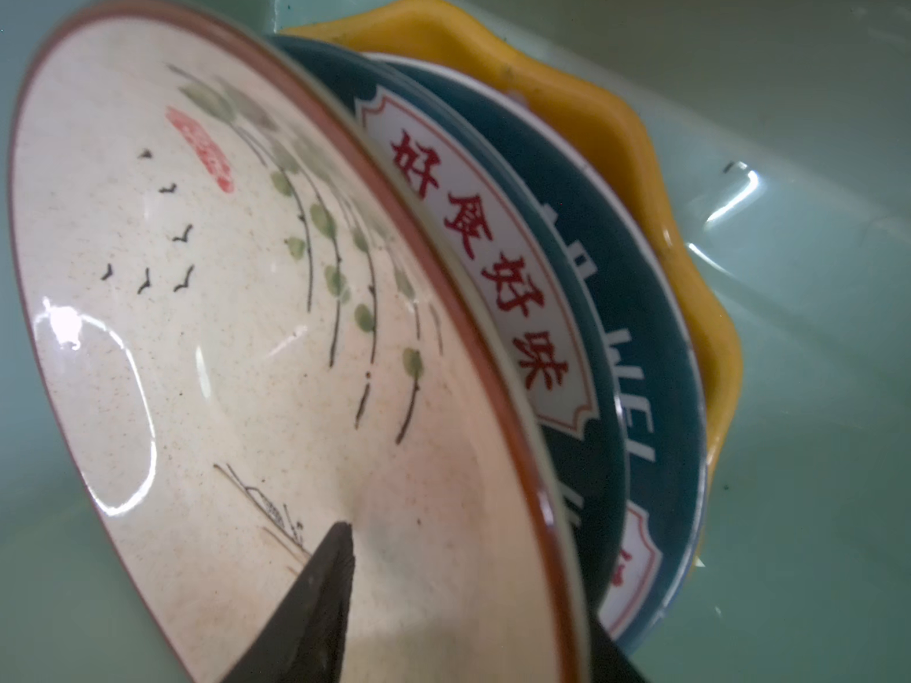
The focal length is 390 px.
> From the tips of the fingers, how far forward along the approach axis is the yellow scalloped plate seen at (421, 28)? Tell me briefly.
Estimated 4.5 centimeters.
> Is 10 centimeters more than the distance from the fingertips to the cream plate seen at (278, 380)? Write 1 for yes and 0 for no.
1
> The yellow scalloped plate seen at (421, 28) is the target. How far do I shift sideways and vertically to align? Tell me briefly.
0.1 centimeters left and 10.3 centimeters up should do it.
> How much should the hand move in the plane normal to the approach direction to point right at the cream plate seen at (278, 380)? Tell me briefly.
The gripper should go 4.3 centimeters left and 2.1 centimeters up.
